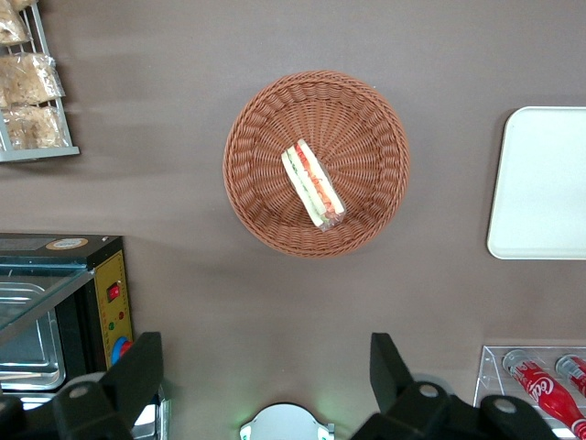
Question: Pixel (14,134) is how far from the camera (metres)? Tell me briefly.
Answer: 0.546m, roughly.

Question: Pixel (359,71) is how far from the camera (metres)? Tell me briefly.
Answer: 0.575m, roughly.

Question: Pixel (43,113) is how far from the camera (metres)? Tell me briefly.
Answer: 0.560m, roughly.

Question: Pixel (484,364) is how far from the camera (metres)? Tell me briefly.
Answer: 0.709m, roughly.

